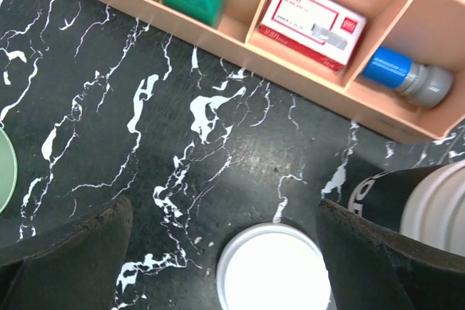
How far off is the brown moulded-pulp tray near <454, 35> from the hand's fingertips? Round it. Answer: 19 centimetres
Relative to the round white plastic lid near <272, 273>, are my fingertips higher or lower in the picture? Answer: higher
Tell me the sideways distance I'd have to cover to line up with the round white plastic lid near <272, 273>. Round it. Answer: 3 centimetres to the right
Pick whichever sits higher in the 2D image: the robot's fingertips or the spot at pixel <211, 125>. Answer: the spot at pixel <211, 125>
